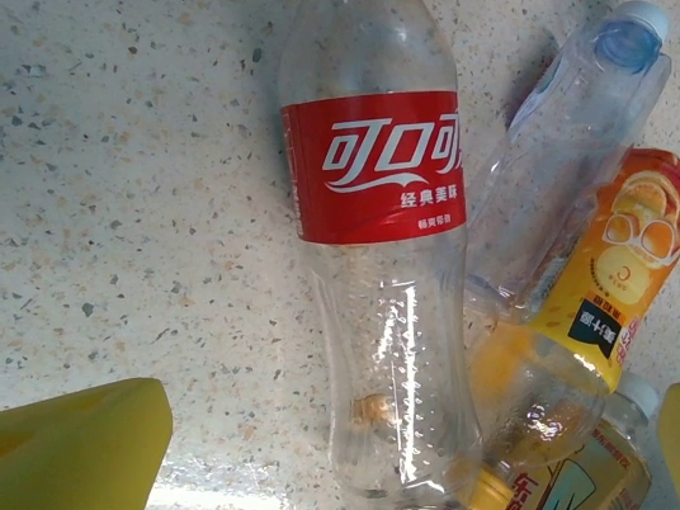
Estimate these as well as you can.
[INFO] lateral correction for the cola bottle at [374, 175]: Left.
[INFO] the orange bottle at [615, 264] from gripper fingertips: 176 millimetres.
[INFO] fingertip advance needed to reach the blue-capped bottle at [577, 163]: 173 millimetres.
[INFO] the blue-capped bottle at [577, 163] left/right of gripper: Right.
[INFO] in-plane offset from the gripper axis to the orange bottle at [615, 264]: Right by 97 millimetres, down by 52 millimetres.
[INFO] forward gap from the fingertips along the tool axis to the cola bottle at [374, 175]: 73 millimetres.
